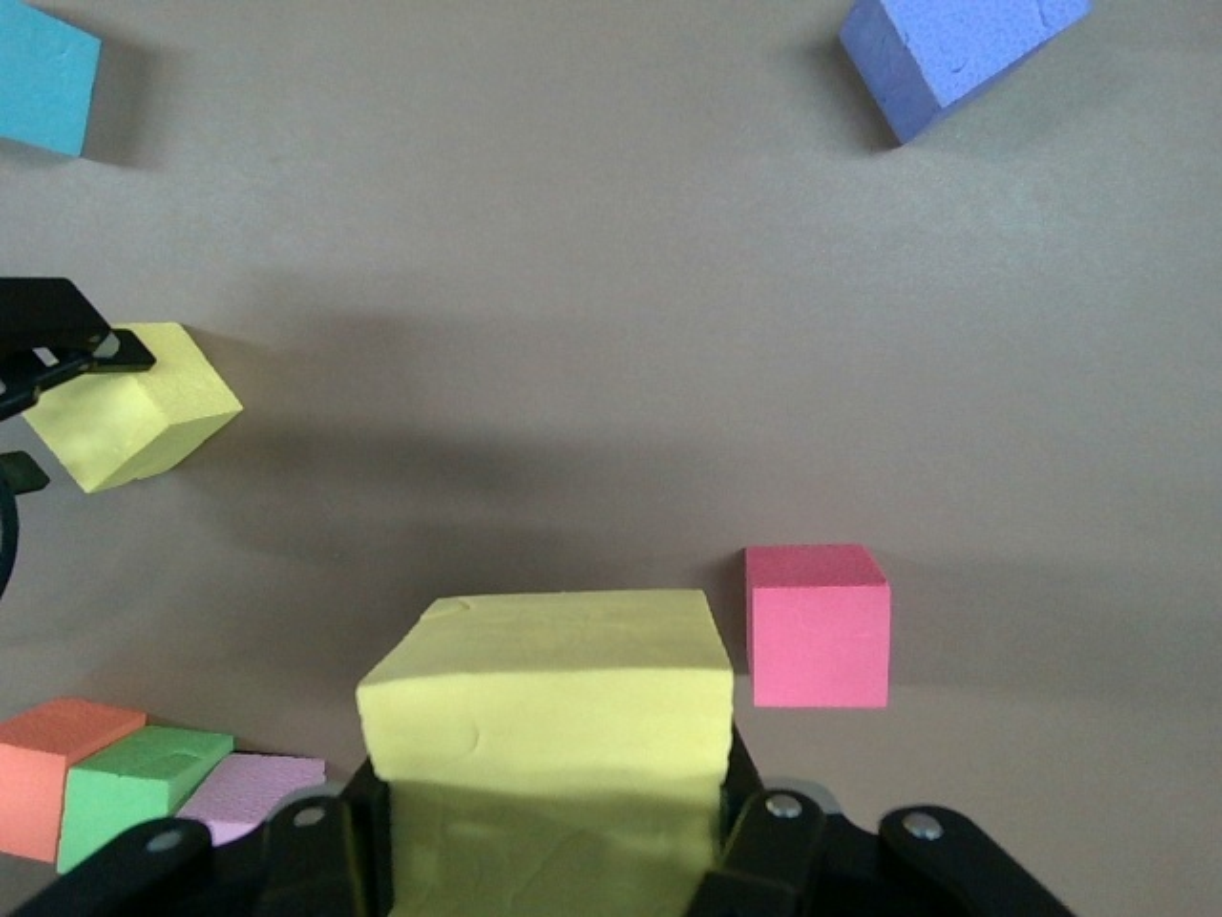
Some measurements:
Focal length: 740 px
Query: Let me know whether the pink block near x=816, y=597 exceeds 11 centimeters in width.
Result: Nope
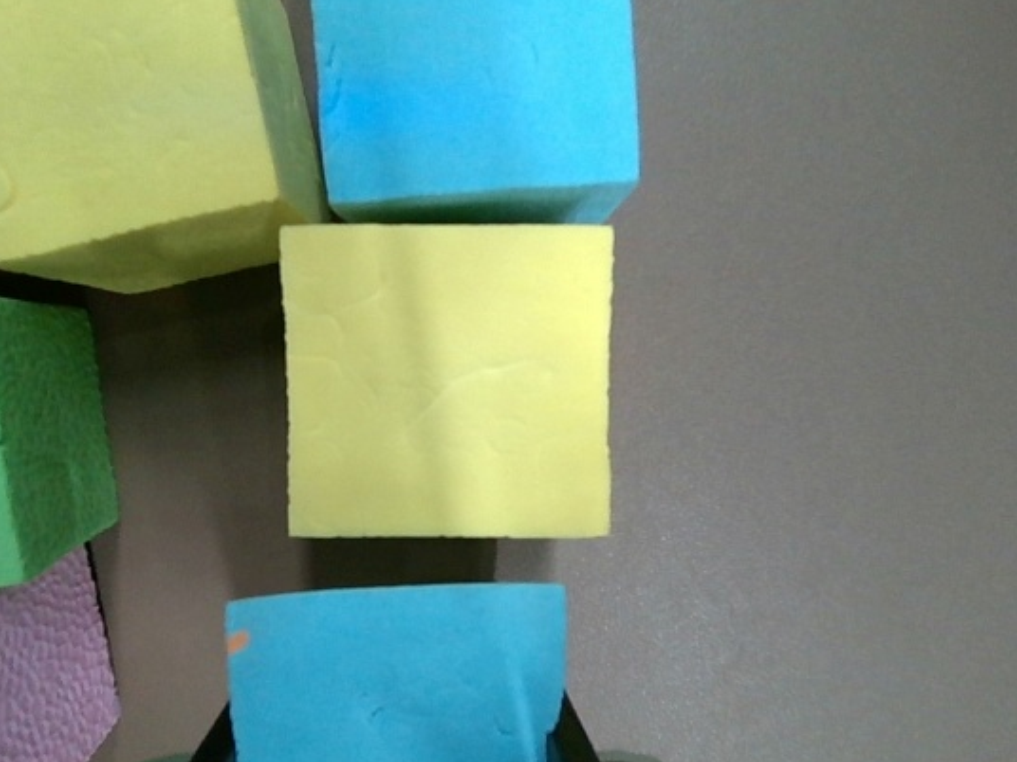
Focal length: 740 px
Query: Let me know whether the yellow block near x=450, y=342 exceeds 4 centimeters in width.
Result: Yep
